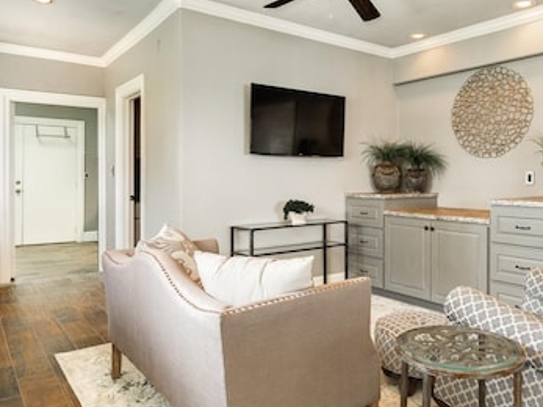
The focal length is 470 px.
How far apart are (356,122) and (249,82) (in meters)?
1.27

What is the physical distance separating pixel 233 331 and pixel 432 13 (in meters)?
3.43

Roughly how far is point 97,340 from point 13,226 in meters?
2.65

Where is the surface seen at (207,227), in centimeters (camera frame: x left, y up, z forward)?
(50, -20, 410)

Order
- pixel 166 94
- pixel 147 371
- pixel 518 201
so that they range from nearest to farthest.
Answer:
1. pixel 147 371
2. pixel 518 201
3. pixel 166 94

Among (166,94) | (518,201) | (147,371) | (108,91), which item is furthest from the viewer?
(108,91)

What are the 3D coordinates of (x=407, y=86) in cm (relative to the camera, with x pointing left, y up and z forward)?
(-154, 131, 504)

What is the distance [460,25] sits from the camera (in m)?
4.08

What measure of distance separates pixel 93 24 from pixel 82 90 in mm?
1411

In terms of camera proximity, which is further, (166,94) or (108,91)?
(108,91)

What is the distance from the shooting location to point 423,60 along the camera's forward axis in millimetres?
4685

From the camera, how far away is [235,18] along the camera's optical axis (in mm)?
4113

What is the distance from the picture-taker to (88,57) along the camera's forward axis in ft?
19.5

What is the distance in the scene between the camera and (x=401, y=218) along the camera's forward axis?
421cm

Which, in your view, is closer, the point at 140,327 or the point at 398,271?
the point at 140,327

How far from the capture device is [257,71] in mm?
4278

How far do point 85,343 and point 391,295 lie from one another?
255 centimetres

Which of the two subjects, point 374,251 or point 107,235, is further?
point 107,235

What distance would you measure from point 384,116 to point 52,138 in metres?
5.94

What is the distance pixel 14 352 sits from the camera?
11.3ft

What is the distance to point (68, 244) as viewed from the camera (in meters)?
8.49

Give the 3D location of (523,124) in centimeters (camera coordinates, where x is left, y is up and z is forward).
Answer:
(-225, 71, 383)

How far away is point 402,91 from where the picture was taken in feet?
16.7
